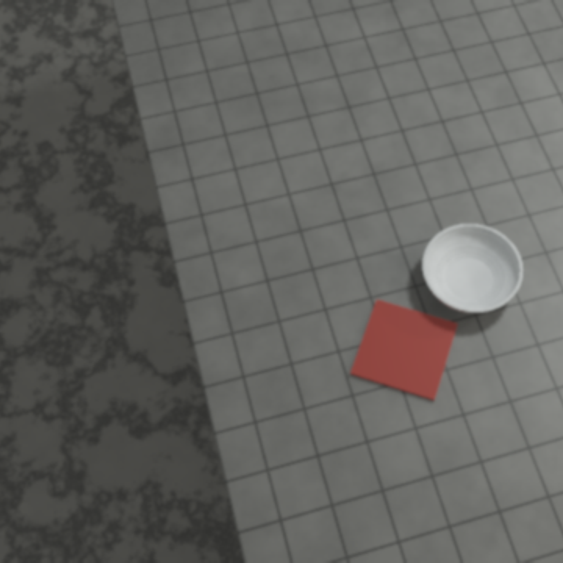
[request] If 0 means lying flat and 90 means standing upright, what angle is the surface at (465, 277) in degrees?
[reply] 0
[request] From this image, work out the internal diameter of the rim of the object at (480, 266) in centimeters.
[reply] 11.0
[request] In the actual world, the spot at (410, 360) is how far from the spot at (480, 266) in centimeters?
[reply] 15.0
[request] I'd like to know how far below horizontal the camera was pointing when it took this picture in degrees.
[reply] 62
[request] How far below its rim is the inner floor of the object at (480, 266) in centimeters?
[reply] 2.9
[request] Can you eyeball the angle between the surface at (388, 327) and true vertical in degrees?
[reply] 90
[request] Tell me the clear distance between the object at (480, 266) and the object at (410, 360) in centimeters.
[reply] 1.7
